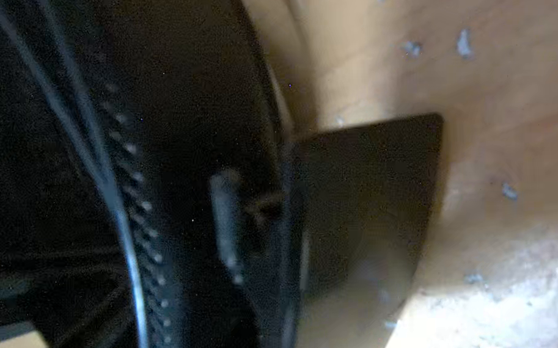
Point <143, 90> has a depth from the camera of 0.071 m.
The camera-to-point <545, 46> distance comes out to 0.061 m.
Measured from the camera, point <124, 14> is 0.072 m away.
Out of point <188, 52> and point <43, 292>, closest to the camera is point <188, 52>.
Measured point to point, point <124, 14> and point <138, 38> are 0.004 m apart.
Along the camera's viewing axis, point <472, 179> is 0.077 m out.
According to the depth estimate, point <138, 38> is 0.072 m from the camera.
